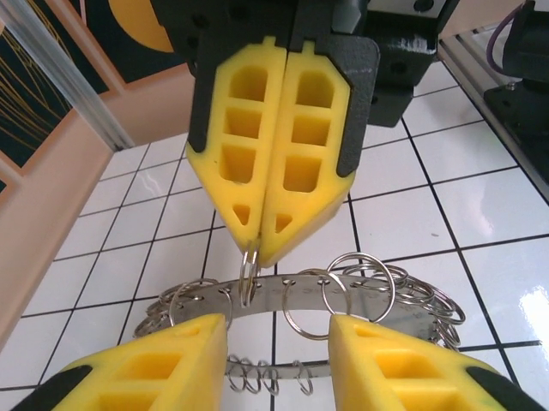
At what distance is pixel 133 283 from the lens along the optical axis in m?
0.469

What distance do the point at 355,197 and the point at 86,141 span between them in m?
0.624

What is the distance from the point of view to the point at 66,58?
0.688 metres

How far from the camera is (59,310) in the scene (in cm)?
48.2

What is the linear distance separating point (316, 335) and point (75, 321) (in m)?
0.338

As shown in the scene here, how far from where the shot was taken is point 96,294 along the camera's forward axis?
48.0 cm

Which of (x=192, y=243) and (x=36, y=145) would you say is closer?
(x=192, y=243)

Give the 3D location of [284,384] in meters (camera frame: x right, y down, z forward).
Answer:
(0.011, 0.167, 0.316)

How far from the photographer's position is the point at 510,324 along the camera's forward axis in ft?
0.948

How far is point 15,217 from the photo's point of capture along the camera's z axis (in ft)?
1.857

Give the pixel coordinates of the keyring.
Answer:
(248, 278)

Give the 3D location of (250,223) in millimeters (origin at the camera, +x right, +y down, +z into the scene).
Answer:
(-6, 5, 100)

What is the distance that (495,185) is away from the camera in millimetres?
387

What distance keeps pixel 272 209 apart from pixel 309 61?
0.146 feet

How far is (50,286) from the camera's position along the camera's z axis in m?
0.524

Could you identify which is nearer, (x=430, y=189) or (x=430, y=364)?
(x=430, y=364)

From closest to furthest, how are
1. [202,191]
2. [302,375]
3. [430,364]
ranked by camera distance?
[430,364]
[302,375]
[202,191]

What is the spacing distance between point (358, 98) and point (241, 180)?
0.045 metres
